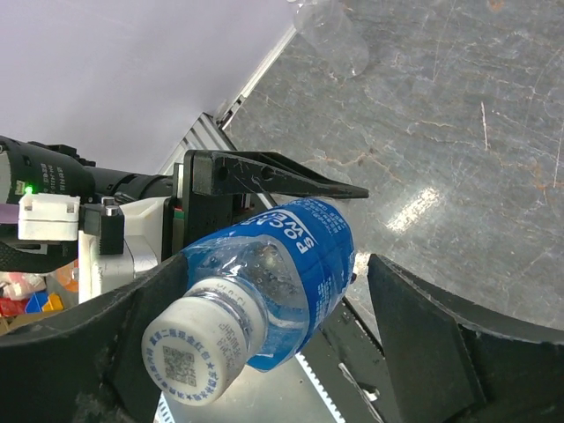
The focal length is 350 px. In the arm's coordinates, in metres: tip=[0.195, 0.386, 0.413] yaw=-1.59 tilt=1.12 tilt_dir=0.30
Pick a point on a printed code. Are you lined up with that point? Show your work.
Printed code: pixel (179, 361)
Where the gripper would land if it went straight down: (275, 260)
Error right in the image ≈ 0.005 m (as if seen from straight overhead; perspective puts the point's pixel left of the landing spot)
Error up in the image ≈ -0.029 m
Image right, in the arm's axes = (cos(yaw), sin(yaw)) = (cos(-1.59), sin(-1.59)) = (-0.019, -1.000)
Image up, in the arm's axes = (-sin(yaw), cos(yaw)) = (1.000, -0.019)
Move = error right × image right + error up × image up = 0.005 × (-0.019, -1.000) + (-0.029) × (1.000, -0.019) = (-0.029, -0.004) m
Target = tip + move = (0.195, 0.386) + (-0.029, -0.004) = (0.166, 0.382) m
Distance to move = √((-0.029)² + (-0.004)²) = 0.029 m
Lined up (within 0.02 m)? 0.029 ≥ 0.02, so no
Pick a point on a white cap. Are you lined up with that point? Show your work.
White cap: pixel (196, 348)
Where the gripper would land if it went straight down: (275, 260)
Error right in the image ≈ 0.011 m (as if seen from straight overhead; perspective puts the point's pixel left of the landing spot)
Error up in the image ≈ -0.024 m
Image right, in the arm's axes = (cos(yaw), sin(yaw)) = (cos(-1.59), sin(-1.59)) = (-0.019, -1.000)
Image up, in the arm's axes = (-sin(yaw), cos(yaw)) = (1.000, -0.019)
Move = error right × image right + error up × image up = 0.011 × (-0.019, -1.000) + (-0.024) × (1.000, -0.019) = (-0.024, -0.011) m
Target = tip + move = (0.195, 0.386) + (-0.024, -0.011) = (0.171, 0.375) m
Distance to move = √((-0.024)² + (-0.011)²) = 0.026 m
Lined up (within 0.02 m)? 0.026 ≥ 0.02, so no
